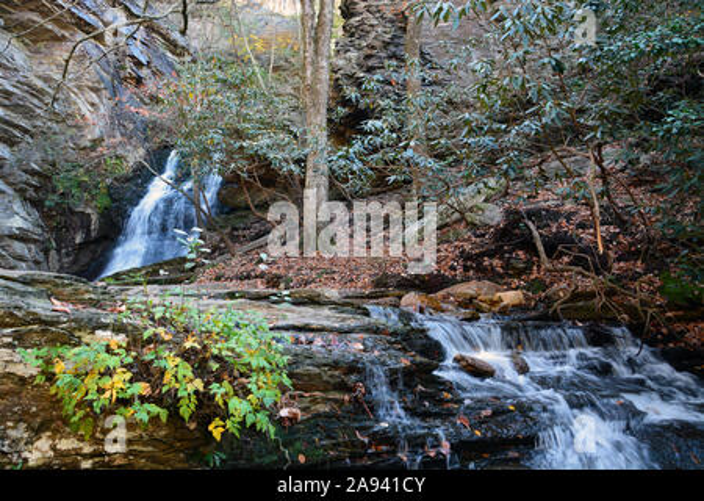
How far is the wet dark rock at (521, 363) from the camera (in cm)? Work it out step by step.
Edges: (514, 353), (526, 373)
Actual size ≈ 28.2 cm
Size in the image = √((526 - 514)² + (373 - 353)²) = 23 px
Focal length ≈ 380 px
Distance = focal length × actual size / size in the image = 380 × 28.2 / 23 = 465.9 cm
